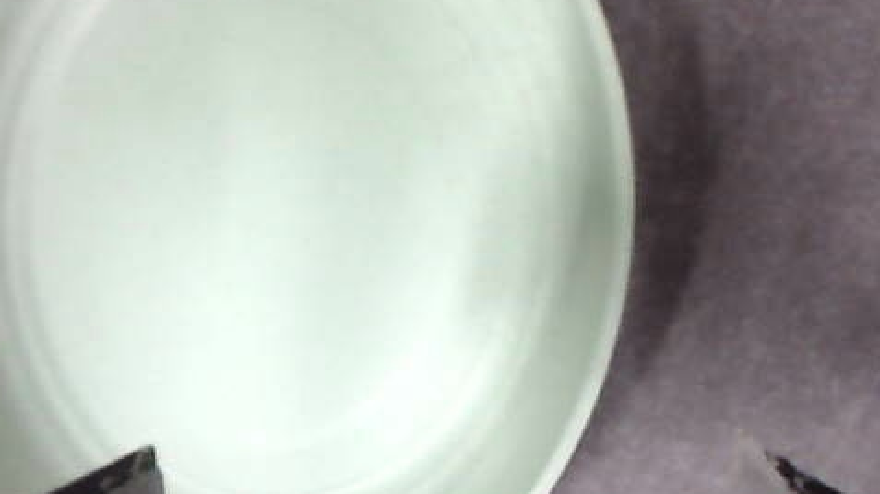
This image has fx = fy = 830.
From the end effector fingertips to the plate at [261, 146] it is 103 mm.
